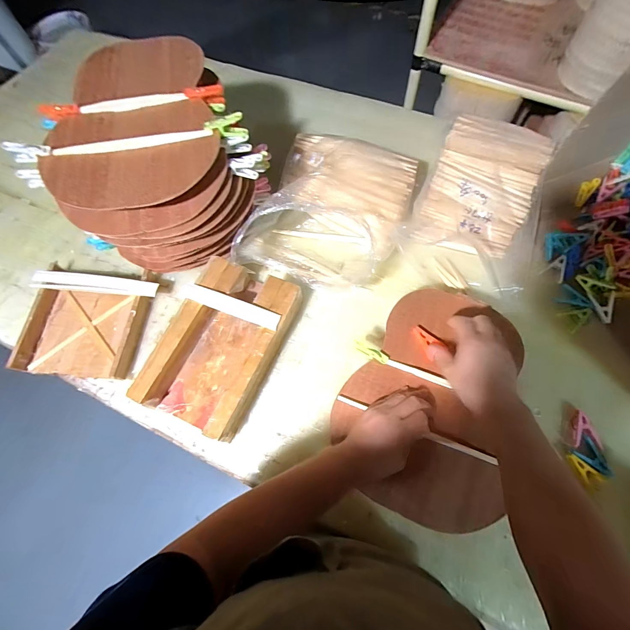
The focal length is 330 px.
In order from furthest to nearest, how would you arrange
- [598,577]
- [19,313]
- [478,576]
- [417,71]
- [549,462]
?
[417,71] → [19,313] → [478,576] → [549,462] → [598,577]

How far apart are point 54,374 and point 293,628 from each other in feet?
1.954

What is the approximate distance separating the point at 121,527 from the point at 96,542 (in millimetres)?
116

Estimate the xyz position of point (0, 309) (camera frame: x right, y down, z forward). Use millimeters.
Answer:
(-607, -11, 636)

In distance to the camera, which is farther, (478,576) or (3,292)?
(3,292)

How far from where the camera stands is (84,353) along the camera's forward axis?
58.2 cm

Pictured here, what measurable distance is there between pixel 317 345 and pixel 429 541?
0.333m

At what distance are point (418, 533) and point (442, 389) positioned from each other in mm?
202

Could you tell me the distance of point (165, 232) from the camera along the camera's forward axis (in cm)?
47.7

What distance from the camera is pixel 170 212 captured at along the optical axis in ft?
1.523

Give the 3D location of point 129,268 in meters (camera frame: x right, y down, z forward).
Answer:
(-0.373, -0.093, 0.660)

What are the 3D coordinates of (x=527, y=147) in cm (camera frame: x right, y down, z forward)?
(38.1, -30.0, 59.0)

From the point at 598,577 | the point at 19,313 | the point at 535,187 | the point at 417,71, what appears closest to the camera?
the point at 598,577

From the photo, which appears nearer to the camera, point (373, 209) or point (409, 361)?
point (409, 361)

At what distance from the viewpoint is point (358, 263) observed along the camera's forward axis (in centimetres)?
62.1

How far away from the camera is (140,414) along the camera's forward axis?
0.550 metres

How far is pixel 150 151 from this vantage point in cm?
46.2

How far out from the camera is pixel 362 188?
0.603 m

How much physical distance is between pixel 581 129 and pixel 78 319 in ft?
2.902

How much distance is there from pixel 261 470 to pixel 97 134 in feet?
1.799

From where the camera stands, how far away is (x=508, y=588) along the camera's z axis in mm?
430

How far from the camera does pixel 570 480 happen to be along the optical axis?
11.63 inches
